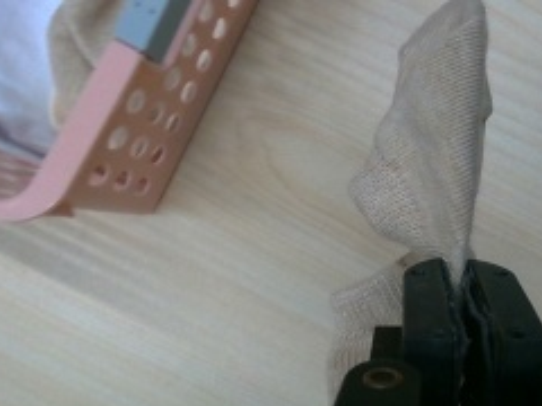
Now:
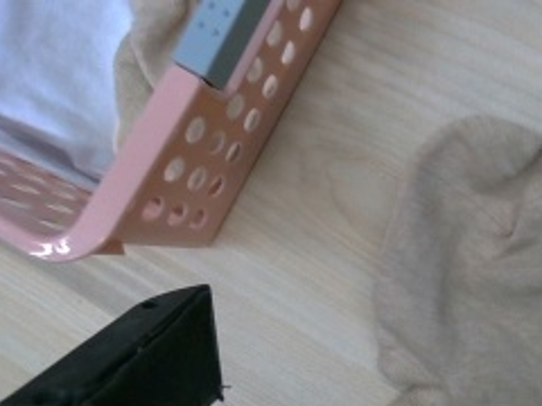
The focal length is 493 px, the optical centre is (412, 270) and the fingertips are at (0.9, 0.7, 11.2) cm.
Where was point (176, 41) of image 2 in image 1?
[110, 16]
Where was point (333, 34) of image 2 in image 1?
[261, 11]
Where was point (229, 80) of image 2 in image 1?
[165, 54]
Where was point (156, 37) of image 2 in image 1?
[90, 12]
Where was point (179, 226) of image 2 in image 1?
[124, 193]
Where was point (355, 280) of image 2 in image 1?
[293, 239]
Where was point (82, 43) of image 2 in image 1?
[9, 16]
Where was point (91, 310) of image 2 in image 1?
[37, 278]
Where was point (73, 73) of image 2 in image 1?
[1, 45]
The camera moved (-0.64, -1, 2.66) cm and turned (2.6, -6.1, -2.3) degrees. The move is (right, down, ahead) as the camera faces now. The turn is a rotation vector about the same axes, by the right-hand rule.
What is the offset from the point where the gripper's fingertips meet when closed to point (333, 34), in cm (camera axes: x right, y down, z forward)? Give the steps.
In image 1: (261, 11)
Lens distortion: small
Without the rotation = (261, 11) rotated by (-2.6, 6.1, 2.3) degrees = (329, 40)
Disparity in y = 40 - 34 = 6 px, too small to triangulate
Depth: about 21.4 cm
Right of the camera = (x - centre x) * depth / focal length = (333 - 412) * 21.4 / 493 = -3.4 cm
Down from the camera = (y - centre y) * depth / focal length = (34 - 270) * 21.4 / 493 = -10.2 cm
Offset = (right, down, depth) - fingertips = (-3.4, -10.2, 21.4) - (0.9, 0.7, 11.2) = (-4.3, -10.9, 10.2) cm
Is that point where the fingertips would close? no
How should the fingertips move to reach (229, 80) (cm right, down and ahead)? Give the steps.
In image 1: (165, 54)
Lens distortion: small, but the point shifts too little to triangulate reliably
Depth: about 14.1 cm
Right of the camera = (x - centre x) * depth / focal length = (229 - 412) * 14.1 / 493 = -5.2 cm
Down from the camera = (y - centre y) * depth / focal length = (80 - 270) * 14.1 / 493 = -5.4 cm
Offset = (right, down, depth) - fingertips = (-5.2, -5.4, 14.1) - (0.9, 0.7, 11.2) = (-6.1, -6.1, 2.9) cm
Is that point where the fingertips would close? no
